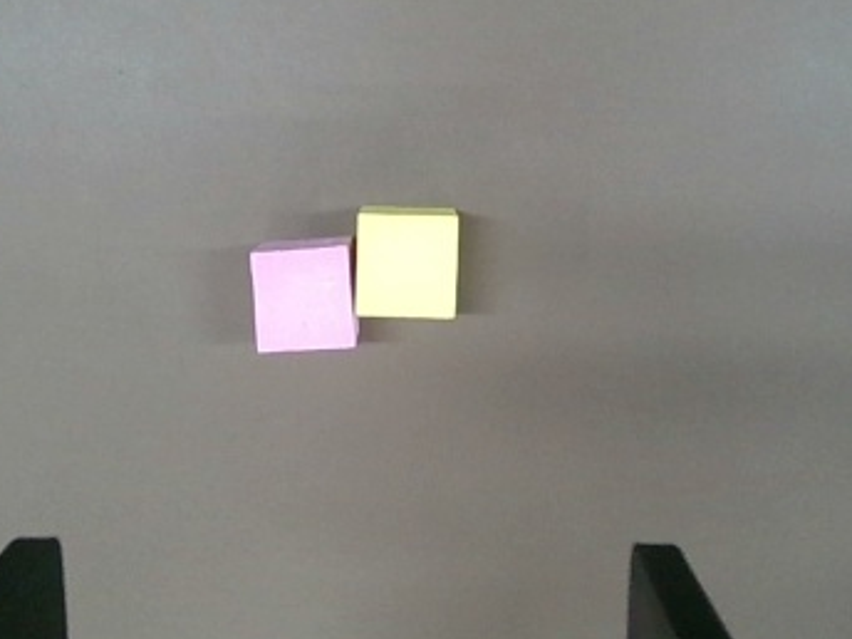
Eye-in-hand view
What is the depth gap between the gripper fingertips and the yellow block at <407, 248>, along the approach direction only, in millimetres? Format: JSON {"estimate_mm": 414}
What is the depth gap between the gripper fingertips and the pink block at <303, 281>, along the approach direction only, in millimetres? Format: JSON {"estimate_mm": 415}
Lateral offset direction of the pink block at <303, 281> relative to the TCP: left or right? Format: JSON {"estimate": "left"}
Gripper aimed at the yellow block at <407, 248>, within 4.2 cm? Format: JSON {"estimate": true}
